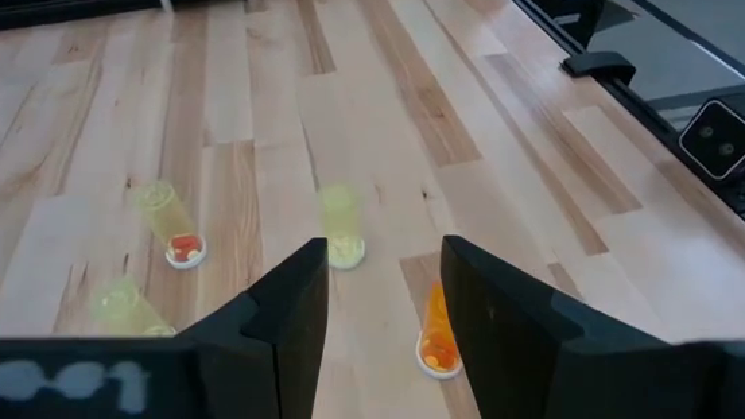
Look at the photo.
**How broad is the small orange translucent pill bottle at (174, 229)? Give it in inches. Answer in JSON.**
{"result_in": 0.9}

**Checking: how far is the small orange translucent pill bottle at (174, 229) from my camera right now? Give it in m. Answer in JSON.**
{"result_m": 0.273}

